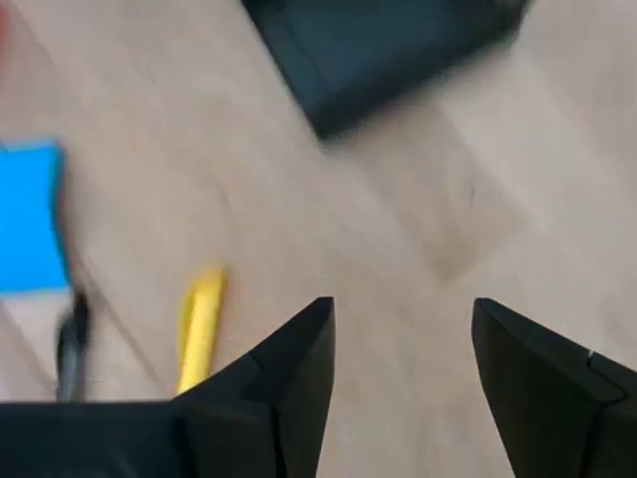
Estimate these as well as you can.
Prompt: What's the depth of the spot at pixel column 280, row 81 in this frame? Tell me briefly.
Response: Estimated at 8.5 inches.

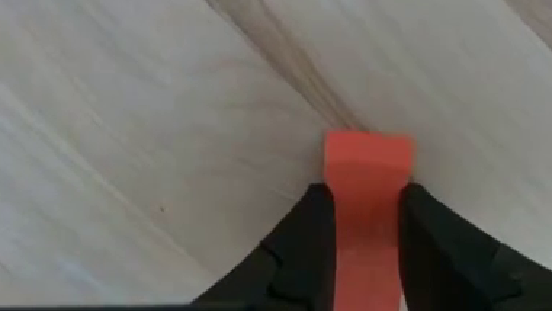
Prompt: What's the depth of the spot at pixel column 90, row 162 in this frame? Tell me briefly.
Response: Estimated at 4.2 inches.

